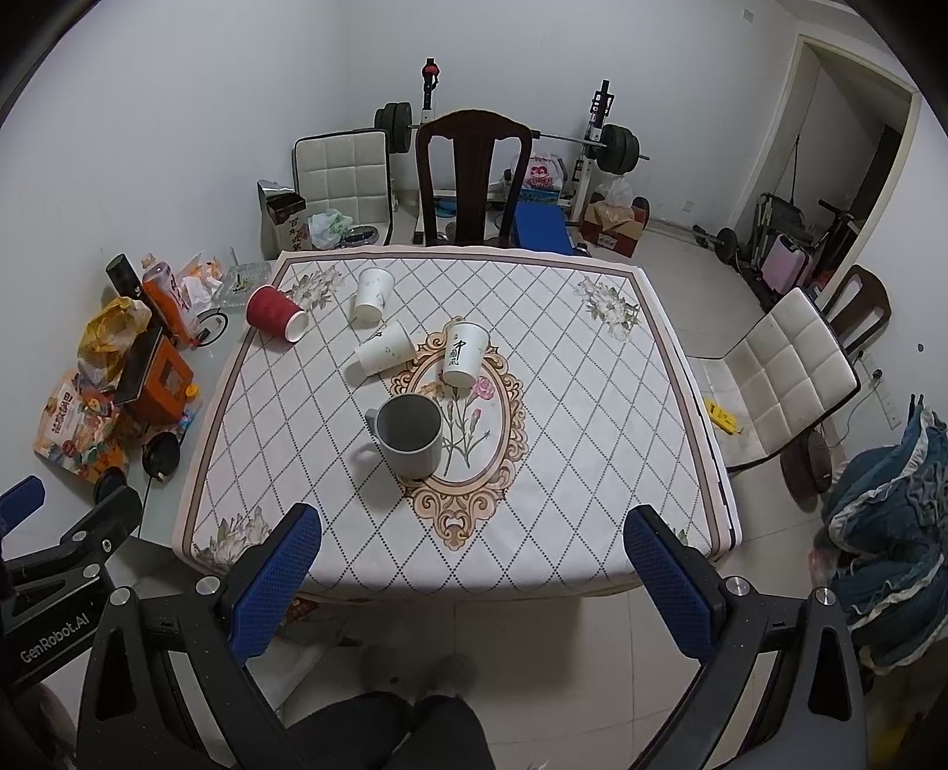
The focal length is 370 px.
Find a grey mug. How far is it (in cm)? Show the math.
Location: (406, 423)
Edge pixels: (381, 452), (441, 420)
Span in pixels = sqrt((441 - 381)**2 + (452 - 420)**2) = 68 px
True span ~ 8.5 cm
Distance from the camera = focal length * true span / span in pixels = 370 * 8.5 / 68 = 46.2 cm
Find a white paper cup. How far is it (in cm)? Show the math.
Location: (468, 340)
Edge pixels: (462, 388), (469, 322)
Span in pixels = sqrt((469 - 462)**2 + (388 - 322)**2) = 66 px
True span ~ 10.4 cm
Distance from the camera = focal length * true span / span in pixels = 370 * 10.4 / 66 = 58.3 cm
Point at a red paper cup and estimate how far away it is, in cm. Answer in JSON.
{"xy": [274, 314], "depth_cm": 57.2}
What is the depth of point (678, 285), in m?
2.028
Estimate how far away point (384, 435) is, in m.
0.446
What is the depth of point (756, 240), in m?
2.100
